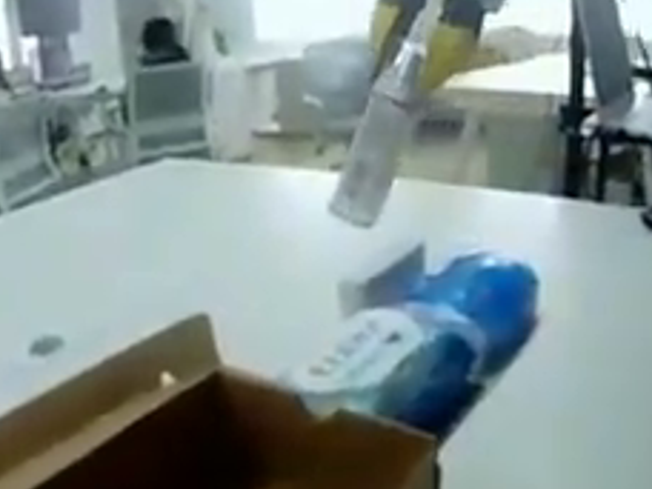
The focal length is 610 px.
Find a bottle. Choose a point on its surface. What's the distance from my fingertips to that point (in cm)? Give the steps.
Where the fingertips would meet: at (314, 487), depth ≈ 12.4 cm
Bottle: at (387, 127), depth ≈ 36.5 cm
Forward = object depth - fingertip depth = 36.5 - 12.4 = 24.1 cm
Right of the fingertips ≈ 4.0 cm
Down from the fingertips ≈ -12.8 cm
Distance = √(forward² + right² + down²) = √(24.1² + 4.0² + (-12.8)²) = 27.6 cm
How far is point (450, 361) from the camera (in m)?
0.45
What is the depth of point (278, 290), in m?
0.69
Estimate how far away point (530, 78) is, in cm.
263.4
